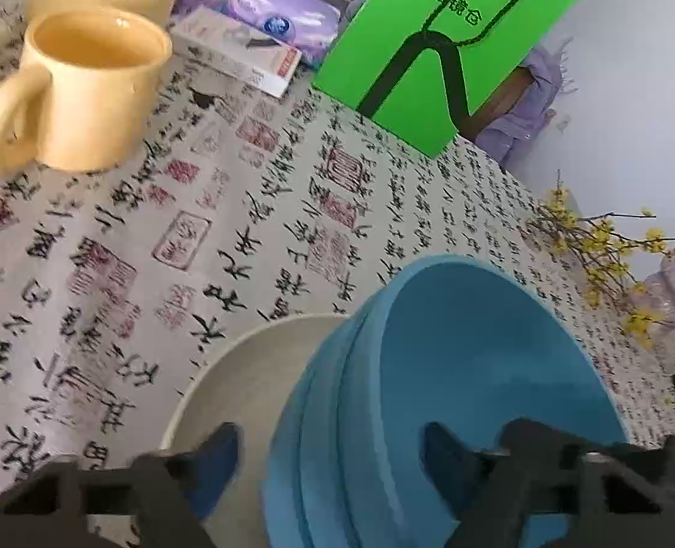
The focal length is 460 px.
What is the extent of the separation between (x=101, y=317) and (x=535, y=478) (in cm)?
20.0

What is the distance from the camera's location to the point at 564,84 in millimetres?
1894

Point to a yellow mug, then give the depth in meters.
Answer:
(86, 92), 0.205 meters

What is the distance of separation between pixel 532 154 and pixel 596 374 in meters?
1.976

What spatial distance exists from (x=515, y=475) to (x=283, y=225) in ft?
0.841

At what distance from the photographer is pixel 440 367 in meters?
0.184

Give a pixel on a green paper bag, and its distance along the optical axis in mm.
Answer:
(445, 31), 423 mm

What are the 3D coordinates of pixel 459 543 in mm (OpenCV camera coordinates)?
(20, 42, 61)

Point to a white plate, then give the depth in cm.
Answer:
(244, 378), 19.4 cm

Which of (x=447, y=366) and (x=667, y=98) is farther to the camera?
(x=667, y=98)

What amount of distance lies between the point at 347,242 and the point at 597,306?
16.60 inches

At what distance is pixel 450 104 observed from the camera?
478mm

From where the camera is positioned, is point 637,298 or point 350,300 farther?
point 637,298

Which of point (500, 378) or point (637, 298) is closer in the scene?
point (500, 378)

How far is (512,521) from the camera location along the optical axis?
6.5 cm

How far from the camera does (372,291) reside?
0.324 m

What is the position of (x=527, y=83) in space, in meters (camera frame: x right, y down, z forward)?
(0.478, -0.495, 1.015)

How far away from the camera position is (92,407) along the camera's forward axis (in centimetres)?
17.4

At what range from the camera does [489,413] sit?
7.48 inches

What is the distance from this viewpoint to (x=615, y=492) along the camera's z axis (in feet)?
0.248
